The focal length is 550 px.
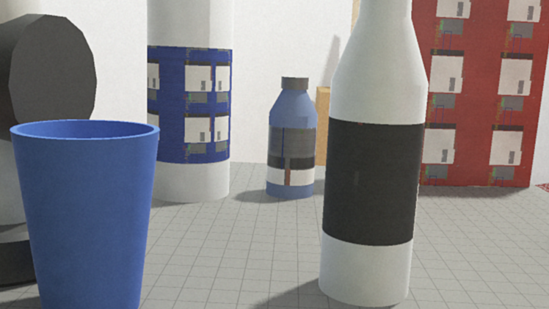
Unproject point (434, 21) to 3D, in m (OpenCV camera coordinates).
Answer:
(0.187, -0.155, 0.639)

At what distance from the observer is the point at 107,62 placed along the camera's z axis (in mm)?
2677

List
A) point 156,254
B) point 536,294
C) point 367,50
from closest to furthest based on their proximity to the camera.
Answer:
1. point 367,50
2. point 536,294
3. point 156,254

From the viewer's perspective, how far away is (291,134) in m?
0.57

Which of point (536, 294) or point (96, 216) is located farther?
point (536, 294)

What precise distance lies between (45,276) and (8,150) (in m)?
0.10

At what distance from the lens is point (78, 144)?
27.0 centimetres

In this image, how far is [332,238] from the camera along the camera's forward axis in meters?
0.35

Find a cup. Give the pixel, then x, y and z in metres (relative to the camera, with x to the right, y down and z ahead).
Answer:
[86, 214], at (-0.096, 0.031, 0.281)

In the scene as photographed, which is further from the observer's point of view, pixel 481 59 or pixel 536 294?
pixel 481 59

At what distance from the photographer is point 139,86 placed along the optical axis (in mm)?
2778

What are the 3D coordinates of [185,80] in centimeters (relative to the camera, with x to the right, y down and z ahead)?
(-8.7, -7.2, 53.3)

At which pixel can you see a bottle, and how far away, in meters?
(291, 142), 0.575 meters

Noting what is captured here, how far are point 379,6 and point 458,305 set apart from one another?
0.19m

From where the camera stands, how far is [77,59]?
37.6 centimetres

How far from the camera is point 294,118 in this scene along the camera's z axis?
57.0cm

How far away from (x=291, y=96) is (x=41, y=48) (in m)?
0.29

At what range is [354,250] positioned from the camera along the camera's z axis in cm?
33.6

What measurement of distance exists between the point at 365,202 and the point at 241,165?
0.43 meters
